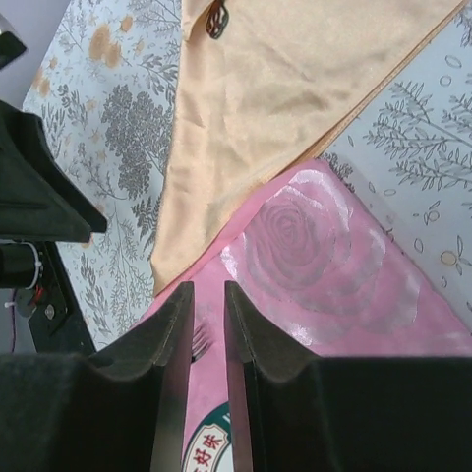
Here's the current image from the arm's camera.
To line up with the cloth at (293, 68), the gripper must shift right.
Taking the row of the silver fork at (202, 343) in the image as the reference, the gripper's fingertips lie above it.
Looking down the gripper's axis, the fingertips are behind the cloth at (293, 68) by 21.5 cm.
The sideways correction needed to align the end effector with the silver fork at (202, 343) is 0.7 cm left.
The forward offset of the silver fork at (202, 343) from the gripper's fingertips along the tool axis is 6.7 cm.
